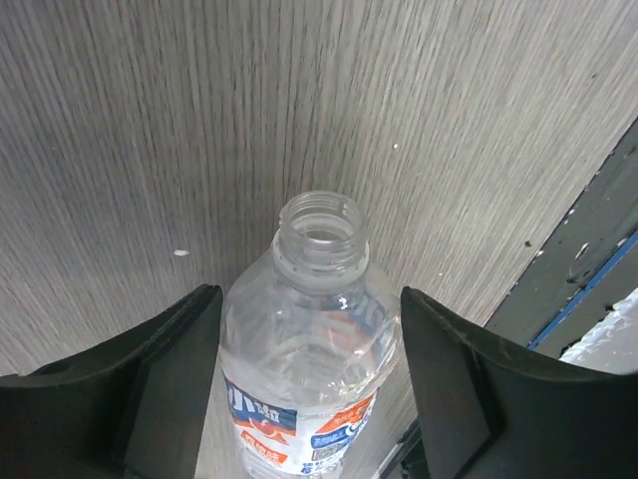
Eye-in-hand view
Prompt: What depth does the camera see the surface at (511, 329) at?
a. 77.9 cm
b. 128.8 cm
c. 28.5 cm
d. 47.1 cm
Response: c

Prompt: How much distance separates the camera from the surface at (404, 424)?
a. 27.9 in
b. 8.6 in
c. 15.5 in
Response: c

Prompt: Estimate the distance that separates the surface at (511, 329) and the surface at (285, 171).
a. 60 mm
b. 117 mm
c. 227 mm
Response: c

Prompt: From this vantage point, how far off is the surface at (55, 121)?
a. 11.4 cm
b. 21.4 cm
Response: a

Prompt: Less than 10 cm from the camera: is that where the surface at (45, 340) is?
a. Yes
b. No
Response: b

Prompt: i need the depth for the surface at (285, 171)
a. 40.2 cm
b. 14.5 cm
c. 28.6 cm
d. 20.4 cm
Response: b

